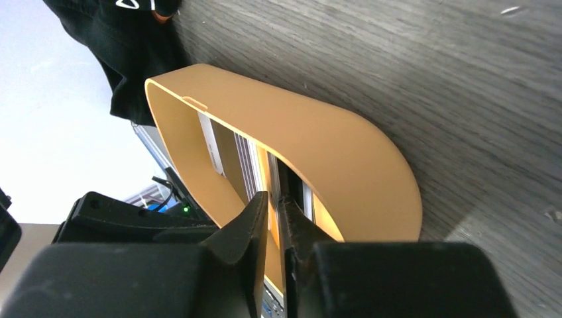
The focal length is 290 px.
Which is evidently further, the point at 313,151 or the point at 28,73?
the point at 28,73

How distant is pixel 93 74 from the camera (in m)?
0.544

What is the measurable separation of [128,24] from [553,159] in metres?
0.220

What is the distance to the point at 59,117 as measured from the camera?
0.545m

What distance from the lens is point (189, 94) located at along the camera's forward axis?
5.42 inches

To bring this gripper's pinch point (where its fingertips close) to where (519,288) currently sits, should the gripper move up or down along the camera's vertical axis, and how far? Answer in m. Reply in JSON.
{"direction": "down", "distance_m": 0.022}

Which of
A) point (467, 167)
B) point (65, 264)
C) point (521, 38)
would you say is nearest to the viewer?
point (65, 264)

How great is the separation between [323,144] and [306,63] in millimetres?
45

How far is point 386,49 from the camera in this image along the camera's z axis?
90 mm

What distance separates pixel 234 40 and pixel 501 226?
0.474 ft

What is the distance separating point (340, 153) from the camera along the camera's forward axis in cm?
9.3

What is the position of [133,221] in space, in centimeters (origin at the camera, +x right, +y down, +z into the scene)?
(-10.4, 4.3, 20.6)

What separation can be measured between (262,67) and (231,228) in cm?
9.0

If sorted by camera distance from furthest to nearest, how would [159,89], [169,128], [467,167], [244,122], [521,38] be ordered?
[169,128] → [159,89] → [244,122] → [467,167] → [521,38]

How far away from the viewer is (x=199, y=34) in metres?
0.187

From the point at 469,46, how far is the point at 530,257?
64mm

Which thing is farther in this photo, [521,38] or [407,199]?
[407,199]

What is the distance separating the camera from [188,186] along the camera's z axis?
229mm

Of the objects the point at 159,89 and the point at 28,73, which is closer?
the point at 159,89

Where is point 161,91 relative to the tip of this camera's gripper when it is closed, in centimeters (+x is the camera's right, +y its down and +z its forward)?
(-7.6, -6.6, 4.6)

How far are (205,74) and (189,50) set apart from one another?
0.187 ft

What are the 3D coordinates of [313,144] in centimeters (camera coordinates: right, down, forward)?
(1.2, -0.6, 9.4)

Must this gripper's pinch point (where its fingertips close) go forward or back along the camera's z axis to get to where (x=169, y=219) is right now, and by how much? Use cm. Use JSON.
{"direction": "forward", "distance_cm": 6.7}

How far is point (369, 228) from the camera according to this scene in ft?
0.286

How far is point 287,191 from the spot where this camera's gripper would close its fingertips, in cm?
0.9

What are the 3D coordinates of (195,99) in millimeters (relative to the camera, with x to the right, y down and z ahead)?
(-38, -29, 131)

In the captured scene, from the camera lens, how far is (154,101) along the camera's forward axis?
0.198 m
